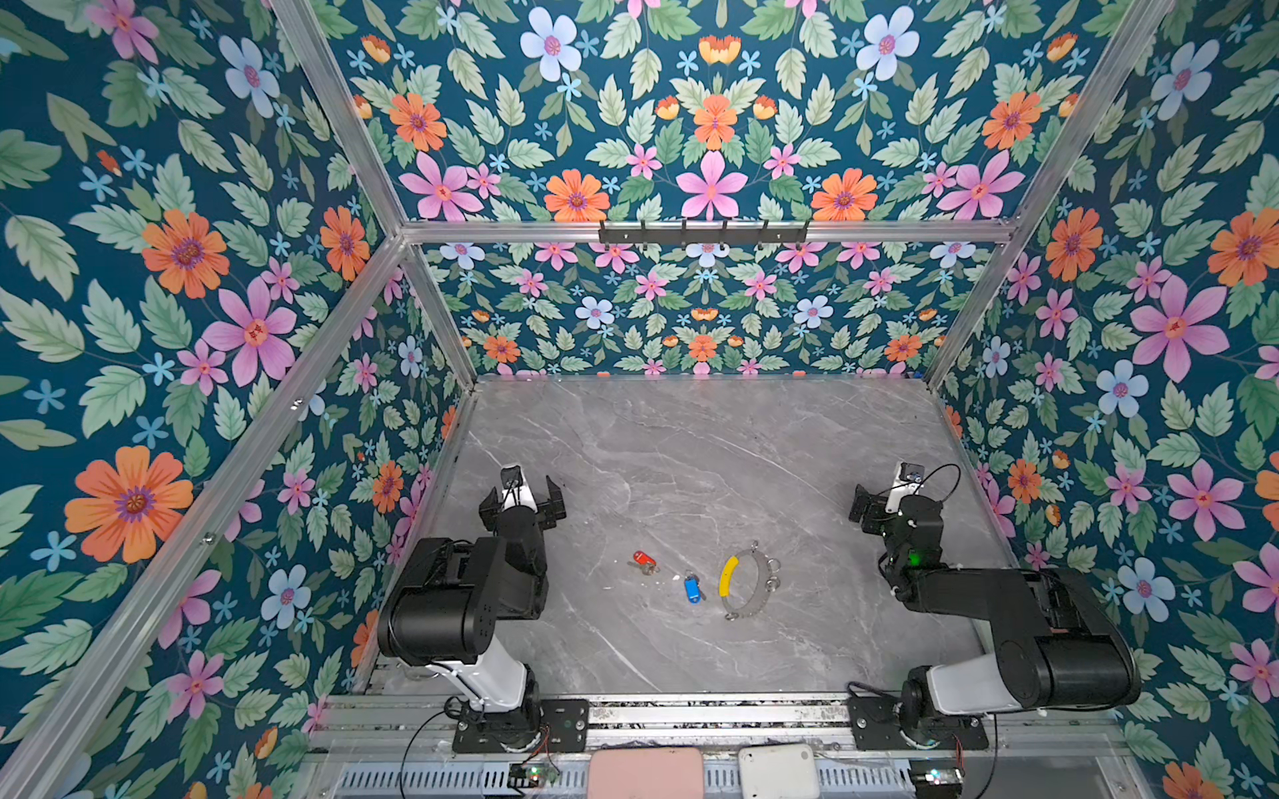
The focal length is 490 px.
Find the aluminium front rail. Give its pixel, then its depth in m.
(368, 727), 0.764 m
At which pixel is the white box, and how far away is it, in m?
(782, 770), 0.707 m
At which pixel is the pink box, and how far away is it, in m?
(613, 772), 0.701 m
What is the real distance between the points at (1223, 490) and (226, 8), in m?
1.388
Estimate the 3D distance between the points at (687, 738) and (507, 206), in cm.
97.0
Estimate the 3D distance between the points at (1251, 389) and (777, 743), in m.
0.767
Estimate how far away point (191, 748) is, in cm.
57.0
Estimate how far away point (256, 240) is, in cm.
65.8
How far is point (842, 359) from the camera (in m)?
1.229
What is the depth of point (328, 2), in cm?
69.4
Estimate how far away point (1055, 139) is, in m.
0.837
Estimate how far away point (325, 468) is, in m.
0.796
